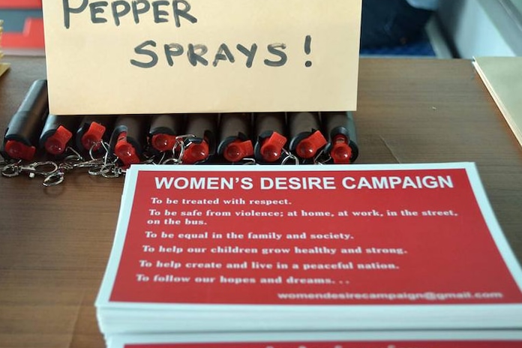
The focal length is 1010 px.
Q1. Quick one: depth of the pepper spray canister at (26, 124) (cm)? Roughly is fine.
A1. 72 cm.

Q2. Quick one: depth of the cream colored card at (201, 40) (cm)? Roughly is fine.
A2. 71 cm.

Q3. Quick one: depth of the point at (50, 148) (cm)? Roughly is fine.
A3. 71 cm.

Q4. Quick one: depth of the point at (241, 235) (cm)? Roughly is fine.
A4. 61 cm.

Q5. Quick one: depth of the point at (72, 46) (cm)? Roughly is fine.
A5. 71 cm.

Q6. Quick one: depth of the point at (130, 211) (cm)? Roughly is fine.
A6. 64 cm.

